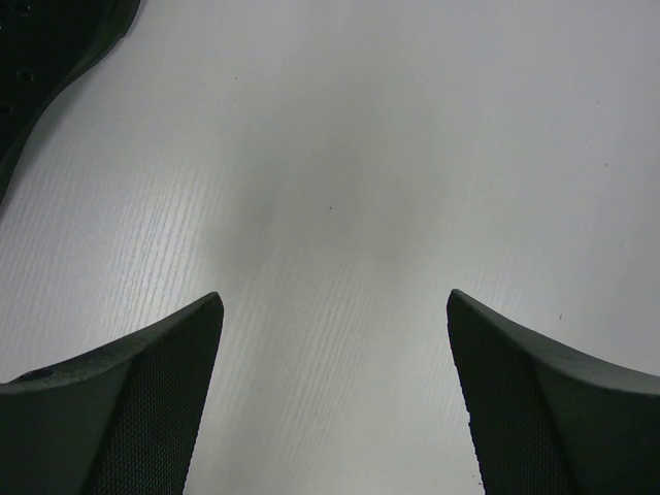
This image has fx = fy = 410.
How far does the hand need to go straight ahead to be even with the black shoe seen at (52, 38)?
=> 12.9 cm.
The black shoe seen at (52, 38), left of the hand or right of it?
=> Left.
